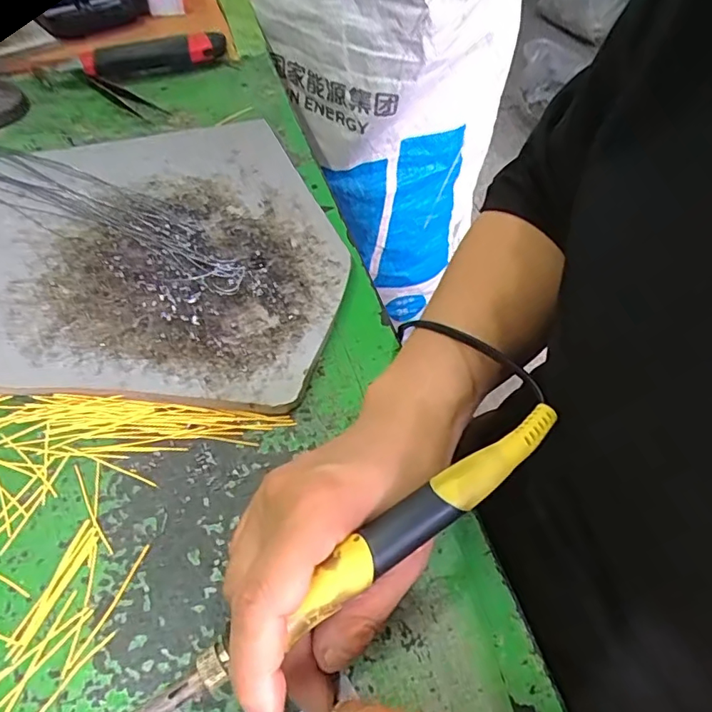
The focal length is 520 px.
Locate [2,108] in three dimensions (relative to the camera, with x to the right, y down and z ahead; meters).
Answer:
(-0.313, -0.220, 0.464)

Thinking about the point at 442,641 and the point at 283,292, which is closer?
the point at 442,641

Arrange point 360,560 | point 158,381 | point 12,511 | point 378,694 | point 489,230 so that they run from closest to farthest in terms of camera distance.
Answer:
point 360,560, point 378,694, point 12,511, point 158,381, point 489,230

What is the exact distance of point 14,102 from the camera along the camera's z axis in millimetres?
474

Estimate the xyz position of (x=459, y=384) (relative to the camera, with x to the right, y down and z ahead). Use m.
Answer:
(0.049, 0.014, 0.249)

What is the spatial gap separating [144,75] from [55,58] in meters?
0.10

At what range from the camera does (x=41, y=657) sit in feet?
0.69

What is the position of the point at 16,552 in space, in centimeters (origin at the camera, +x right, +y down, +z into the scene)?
(-15.3, 8.9, 23.7)

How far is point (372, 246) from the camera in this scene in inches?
31.85

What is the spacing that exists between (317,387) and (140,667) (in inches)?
6.16

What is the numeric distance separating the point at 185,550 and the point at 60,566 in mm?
54

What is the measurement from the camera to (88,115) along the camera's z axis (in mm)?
481

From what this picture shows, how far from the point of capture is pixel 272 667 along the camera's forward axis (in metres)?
0.16

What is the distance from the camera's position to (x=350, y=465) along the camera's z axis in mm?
205

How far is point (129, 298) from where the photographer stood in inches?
12.68

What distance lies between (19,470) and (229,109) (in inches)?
15.16

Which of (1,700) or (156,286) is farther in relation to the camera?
(156,286)

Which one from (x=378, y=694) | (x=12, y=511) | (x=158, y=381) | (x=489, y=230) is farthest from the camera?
(x=489, y=230)

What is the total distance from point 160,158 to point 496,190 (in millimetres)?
263

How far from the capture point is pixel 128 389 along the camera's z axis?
0.28 m

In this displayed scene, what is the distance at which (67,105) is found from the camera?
49.7 cm

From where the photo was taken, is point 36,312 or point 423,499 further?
point 36,312

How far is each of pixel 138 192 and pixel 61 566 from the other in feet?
0.88
